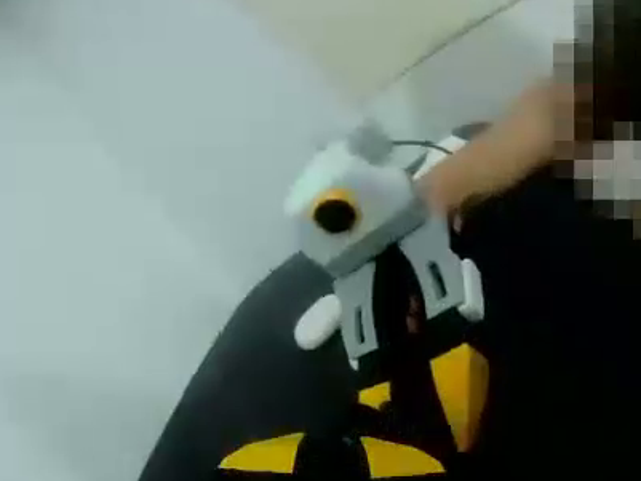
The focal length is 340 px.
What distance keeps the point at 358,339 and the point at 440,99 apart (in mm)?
548

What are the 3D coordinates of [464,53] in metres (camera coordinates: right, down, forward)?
(0.262, -0.361, 0.527)

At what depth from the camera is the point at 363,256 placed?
210mm

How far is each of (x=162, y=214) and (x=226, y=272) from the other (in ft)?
0.73

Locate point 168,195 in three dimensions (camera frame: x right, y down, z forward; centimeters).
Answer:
(-36.7, -11.6, 76.1)

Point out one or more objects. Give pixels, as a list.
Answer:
- dark mat (291, 352)

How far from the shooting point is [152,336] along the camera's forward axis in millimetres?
604

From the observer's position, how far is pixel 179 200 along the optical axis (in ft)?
2.50

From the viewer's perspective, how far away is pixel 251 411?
0.31 meters

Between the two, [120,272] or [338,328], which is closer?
[338,328]

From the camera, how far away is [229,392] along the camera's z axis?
15.82 inches

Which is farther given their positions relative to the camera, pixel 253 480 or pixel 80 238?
pixel 80 238

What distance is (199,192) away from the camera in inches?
29.45

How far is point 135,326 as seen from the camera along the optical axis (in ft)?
1.92

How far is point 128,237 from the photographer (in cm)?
67.0

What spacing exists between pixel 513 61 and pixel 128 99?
2.697ft

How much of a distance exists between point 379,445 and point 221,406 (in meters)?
0.36

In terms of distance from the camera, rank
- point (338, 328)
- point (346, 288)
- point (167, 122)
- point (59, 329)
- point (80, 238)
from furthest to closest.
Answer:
point (167, 122) → point (80, 238) → point (59, 329) → point (338, 328) → point (346, 288)
